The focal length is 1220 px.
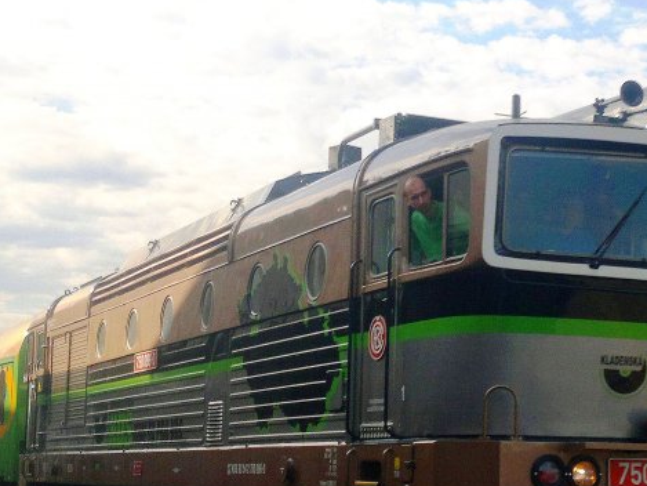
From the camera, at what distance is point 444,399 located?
752cm

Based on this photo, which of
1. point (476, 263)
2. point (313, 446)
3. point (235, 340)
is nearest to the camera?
point (476, 263)

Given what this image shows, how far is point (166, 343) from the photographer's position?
12.5 metres

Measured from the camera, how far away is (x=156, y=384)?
1264 centimetres

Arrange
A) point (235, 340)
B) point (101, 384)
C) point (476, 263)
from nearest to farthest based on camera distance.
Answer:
point (476, 263) < point (235, 340) < point (101, 384)

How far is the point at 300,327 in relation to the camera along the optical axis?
9.55m

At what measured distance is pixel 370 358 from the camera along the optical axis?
834 cm

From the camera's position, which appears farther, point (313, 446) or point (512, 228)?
point (313, 446)

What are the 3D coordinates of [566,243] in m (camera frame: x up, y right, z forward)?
(0.00, 1.49, 7.43)

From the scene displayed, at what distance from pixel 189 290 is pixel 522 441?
565cm

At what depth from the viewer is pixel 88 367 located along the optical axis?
15199 mm

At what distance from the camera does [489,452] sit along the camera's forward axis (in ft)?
22.8

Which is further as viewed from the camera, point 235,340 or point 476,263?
point 235,340

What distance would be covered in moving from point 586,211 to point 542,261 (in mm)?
506

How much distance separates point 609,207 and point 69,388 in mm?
9977

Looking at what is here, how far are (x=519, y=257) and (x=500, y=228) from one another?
0.21 metres

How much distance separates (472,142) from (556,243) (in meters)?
0.82

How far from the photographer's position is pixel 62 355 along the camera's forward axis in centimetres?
1653

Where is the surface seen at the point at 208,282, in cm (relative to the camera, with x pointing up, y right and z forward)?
(-37, -107, 1157)

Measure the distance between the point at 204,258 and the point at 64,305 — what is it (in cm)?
567

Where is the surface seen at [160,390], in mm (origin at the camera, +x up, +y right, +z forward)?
(-1495, -1649, 12484)

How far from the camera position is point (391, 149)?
28.7 feet

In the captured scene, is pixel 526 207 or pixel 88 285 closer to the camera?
pixel 526 207
